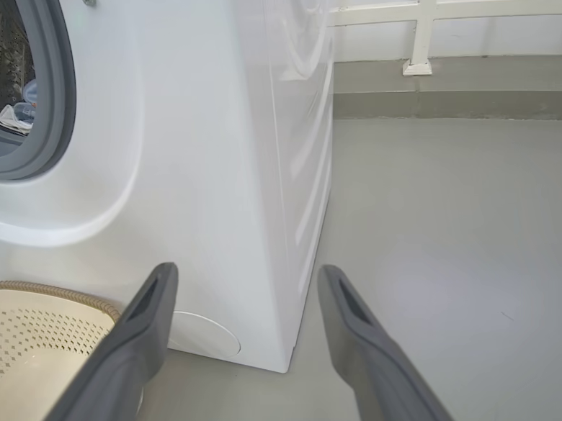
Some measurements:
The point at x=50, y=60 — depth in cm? 22.4 cm, roughly.
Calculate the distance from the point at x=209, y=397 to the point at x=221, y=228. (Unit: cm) 27.1 cm
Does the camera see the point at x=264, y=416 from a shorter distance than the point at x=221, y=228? No.
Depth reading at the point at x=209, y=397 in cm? Depth: 42.7 cm.
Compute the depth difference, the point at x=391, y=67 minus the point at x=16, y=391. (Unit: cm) 52.6 cm farther.
